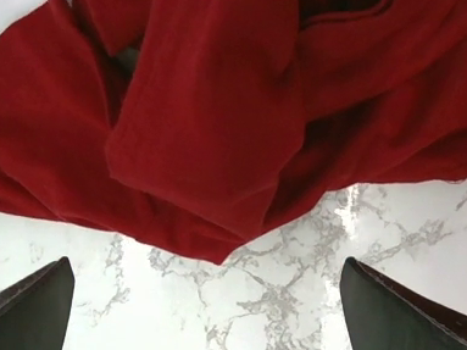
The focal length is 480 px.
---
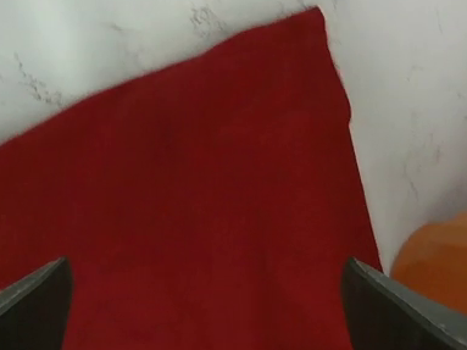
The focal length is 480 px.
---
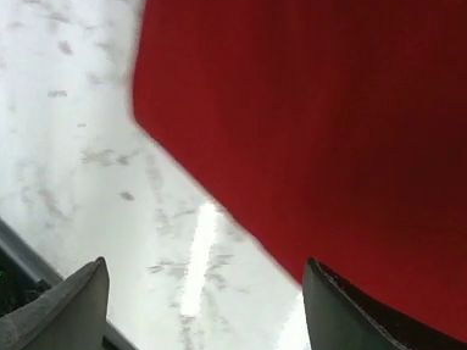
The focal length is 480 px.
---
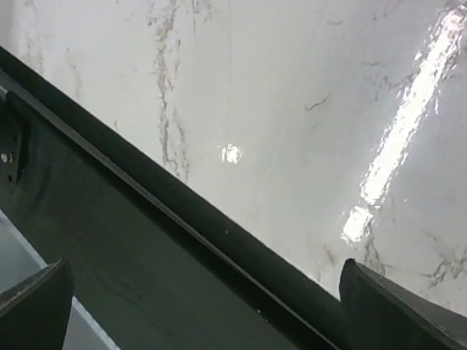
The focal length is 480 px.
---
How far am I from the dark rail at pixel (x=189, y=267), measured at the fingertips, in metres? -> 0.150 m.
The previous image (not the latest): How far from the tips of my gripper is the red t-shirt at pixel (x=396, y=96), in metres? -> 0.094 m.
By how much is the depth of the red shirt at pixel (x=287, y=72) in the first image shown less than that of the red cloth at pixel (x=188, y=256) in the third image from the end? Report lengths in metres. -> 0.122 m.
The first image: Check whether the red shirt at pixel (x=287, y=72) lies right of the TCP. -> Yep.
